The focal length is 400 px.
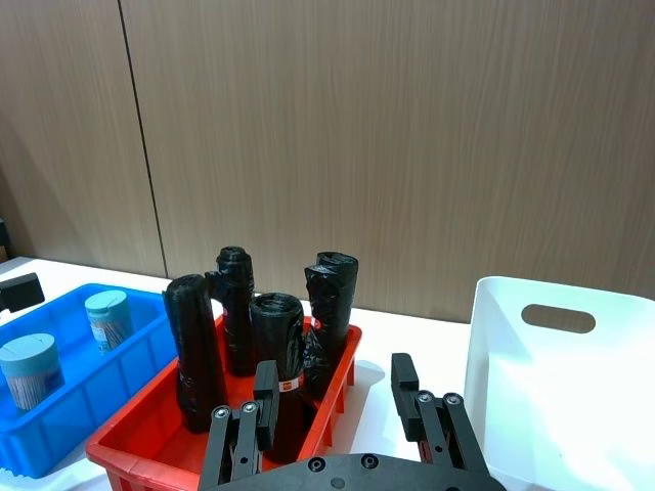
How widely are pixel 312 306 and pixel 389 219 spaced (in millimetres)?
210

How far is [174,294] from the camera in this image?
362mm

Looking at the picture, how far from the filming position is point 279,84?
569 millimetres

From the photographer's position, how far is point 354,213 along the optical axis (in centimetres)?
60.2

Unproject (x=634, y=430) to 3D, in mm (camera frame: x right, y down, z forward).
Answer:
(319, 191, 414)

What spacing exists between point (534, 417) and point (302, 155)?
1.459ft

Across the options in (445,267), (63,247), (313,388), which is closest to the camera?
(313,388)

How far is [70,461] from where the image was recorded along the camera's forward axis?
1.268 ft

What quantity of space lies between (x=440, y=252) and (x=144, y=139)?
511mm

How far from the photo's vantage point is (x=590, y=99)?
1.519 feet

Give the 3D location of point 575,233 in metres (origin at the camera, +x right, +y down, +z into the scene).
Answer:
(0.323, -0.016, 0.518)

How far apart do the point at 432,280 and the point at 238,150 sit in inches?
14.02

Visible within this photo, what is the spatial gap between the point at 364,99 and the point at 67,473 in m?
0.532

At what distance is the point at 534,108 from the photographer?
483 mm

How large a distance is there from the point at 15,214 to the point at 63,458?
2.095ft

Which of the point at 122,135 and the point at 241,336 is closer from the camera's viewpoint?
the point at 241,336

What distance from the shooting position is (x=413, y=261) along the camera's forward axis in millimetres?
600

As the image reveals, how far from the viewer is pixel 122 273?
2.563 feet

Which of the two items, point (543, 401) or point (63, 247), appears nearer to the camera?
point (543, 401)

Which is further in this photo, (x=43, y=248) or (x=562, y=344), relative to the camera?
(x=43, y=248)

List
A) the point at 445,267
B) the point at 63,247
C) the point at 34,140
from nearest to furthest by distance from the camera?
the point at 445,267 < the point at 34,140 < the point at 63,247

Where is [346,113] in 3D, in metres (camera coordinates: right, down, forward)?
(0.028, -0.183, 0.554)

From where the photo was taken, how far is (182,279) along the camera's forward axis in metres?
0.379
